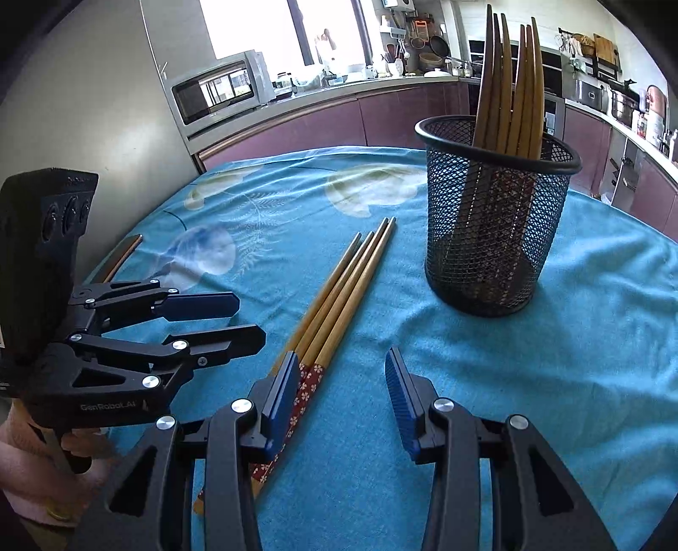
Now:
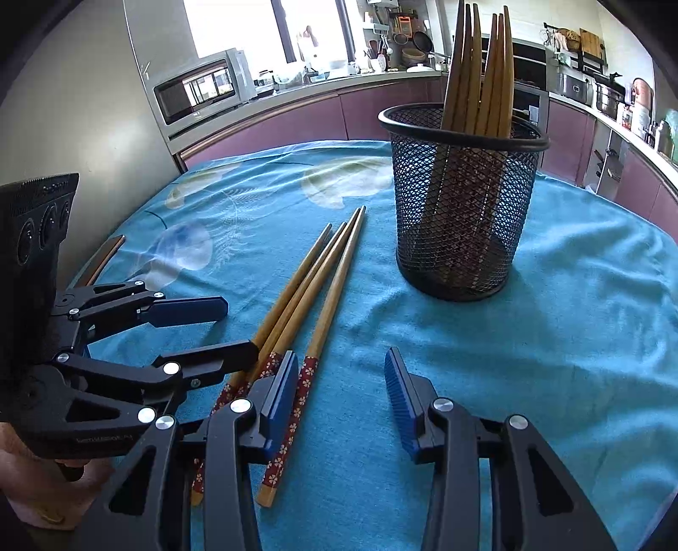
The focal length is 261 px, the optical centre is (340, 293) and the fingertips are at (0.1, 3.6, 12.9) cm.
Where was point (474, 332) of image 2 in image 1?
[501, 348]
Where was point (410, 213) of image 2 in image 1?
[441, 226]
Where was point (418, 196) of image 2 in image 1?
[450, 210]
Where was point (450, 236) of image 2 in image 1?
[481, 252]
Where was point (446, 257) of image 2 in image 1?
[478, 273]
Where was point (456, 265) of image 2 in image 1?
[487, 282]
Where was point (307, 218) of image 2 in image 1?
[332, 226]
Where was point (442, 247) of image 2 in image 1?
[473, 263]
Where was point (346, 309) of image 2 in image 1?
[375, 322]
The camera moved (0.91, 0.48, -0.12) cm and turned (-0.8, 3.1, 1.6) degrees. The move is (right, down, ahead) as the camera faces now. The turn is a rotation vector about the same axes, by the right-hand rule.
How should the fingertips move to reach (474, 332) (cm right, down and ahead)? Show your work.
Match in image 1: (501, 348)
Lens distortion: too large to triangulate
Depth ≈ 12.2 cm
Right of the camera ≈ 7.0 cm
Down from the camera ≈ 2.0 cm
Offset = (right, down, depth) - fingertips = (7.0, 2.0, 12.2) - (0.1, 3.6, 12.9) = (6.9, -1.6, -0.7) cm
Would the fingertips close on that exact spot? no
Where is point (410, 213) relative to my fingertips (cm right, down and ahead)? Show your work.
Match in image 1: (441, 226)
Lens distortion: too large to triangulate
Depth ≈ 12.6 cm
Right of the camera ≈ 3.6 cm
Down from the camera ≈ -4.1 cm
Offset = (right, down, depth) - fingertips = (3.6, -4.1, 12.6) - (0.1, 3.6, 12.9) = (3.5, -7.7, -0.3) cm
Would the fingertips close on that exact spot? no
